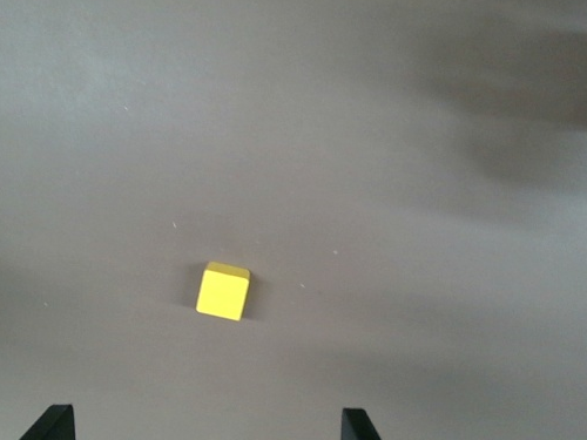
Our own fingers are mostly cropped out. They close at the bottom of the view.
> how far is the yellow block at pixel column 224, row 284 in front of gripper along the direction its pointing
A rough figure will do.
0.34 m
